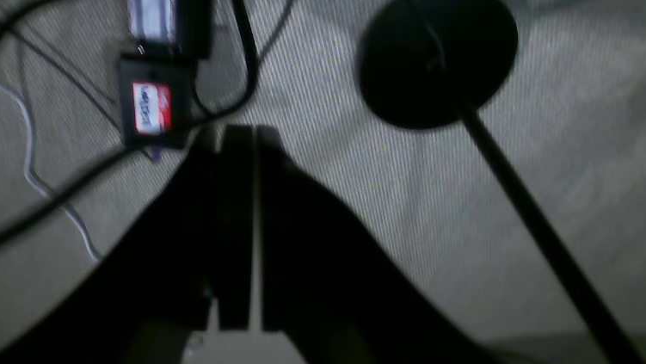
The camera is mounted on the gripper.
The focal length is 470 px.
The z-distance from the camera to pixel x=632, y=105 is 33 in.
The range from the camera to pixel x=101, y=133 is 29 in.
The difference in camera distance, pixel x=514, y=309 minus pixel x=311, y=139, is 13 in.
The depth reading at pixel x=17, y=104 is 27 in.
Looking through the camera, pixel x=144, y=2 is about 23 in away.
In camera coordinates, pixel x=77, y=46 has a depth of 26 in.
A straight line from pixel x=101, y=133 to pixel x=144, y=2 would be 10 in long.
